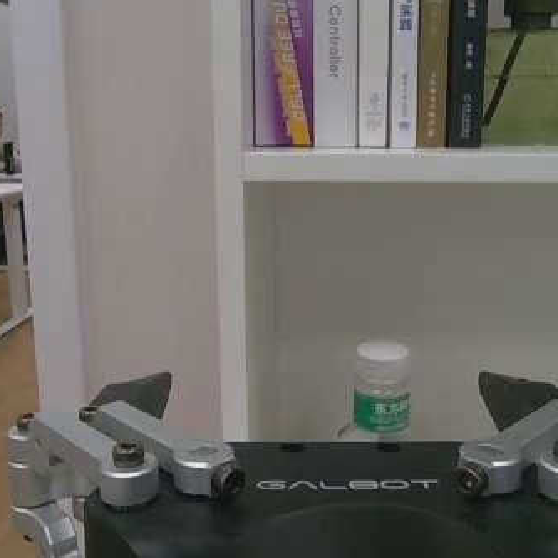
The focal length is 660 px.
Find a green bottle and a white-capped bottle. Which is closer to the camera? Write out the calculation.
Green bottle: pixel (545, 103), depth: about 51.1 cm
White-capped bottle: pixel (381, 367), depth: about 46.0 cm
Compare the depths: 46.0 < 51.1
Closer: white-capped bottle
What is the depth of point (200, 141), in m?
0.666
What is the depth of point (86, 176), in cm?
68.2
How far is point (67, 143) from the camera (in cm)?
66.7
